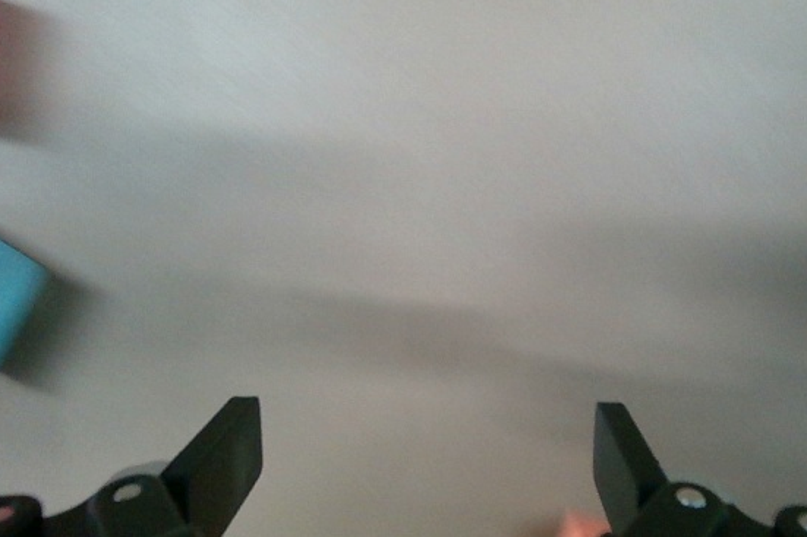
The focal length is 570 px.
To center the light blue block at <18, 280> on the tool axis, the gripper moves 19.6 cm to the left and 2.4 cm up.
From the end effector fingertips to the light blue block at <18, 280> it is 22.1 cm.
